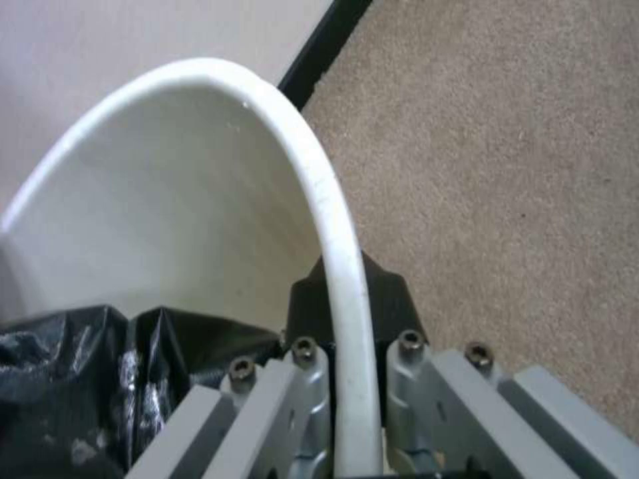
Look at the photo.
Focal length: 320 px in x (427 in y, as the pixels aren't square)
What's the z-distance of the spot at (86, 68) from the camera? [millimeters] 334 mm
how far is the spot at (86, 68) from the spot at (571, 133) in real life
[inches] 20.2 in
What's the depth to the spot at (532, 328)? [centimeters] 31.1 cm
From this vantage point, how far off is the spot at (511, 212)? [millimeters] 347 mm
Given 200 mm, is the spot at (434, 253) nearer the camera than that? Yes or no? no
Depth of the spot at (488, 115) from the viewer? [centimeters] 38.4 cm
